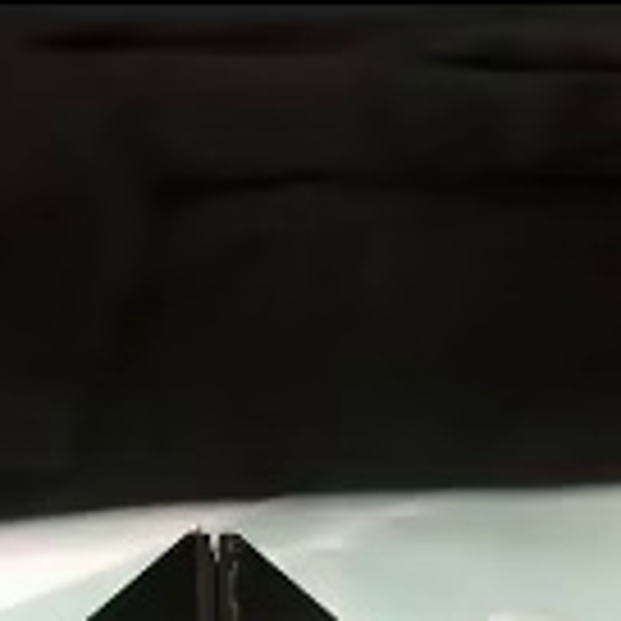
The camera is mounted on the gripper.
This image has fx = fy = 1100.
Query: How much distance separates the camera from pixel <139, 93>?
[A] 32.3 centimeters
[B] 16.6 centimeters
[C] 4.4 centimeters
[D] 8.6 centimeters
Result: A
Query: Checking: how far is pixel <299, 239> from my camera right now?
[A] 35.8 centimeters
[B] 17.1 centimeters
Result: A
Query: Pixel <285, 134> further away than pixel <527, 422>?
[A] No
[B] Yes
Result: A
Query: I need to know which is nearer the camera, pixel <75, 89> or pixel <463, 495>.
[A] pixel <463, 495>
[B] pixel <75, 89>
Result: B
